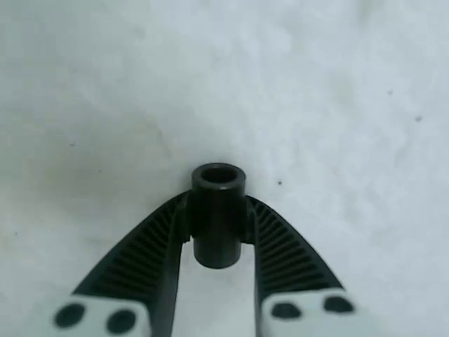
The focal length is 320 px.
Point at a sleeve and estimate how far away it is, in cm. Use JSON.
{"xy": [218, 218], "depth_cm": 11.4}
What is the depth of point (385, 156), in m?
0.116
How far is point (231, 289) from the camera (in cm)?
14.4
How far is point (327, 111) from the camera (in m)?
0.108
